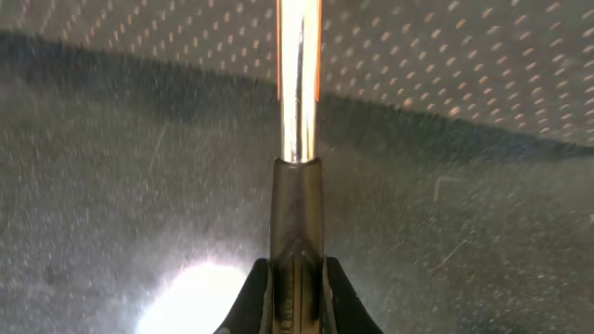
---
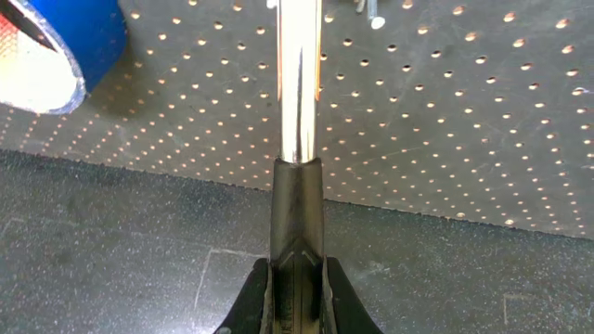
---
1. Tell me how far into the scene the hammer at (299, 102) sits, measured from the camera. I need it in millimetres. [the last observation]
about 77 mm
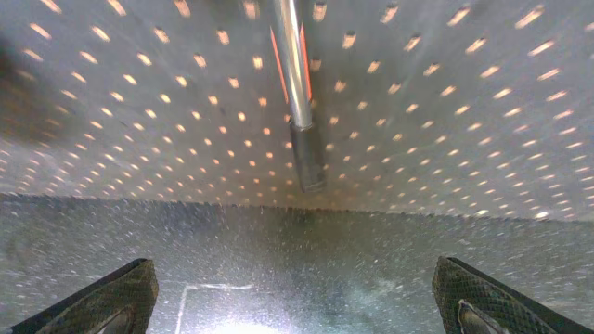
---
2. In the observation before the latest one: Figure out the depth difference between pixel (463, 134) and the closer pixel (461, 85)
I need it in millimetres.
about 35 mm
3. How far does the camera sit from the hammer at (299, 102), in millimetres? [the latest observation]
about 148 mm
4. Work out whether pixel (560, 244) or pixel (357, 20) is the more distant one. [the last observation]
pixel (560, 244)
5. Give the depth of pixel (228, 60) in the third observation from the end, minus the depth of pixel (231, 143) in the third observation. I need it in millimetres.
131 mm
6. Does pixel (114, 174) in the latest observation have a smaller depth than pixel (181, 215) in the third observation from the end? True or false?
true
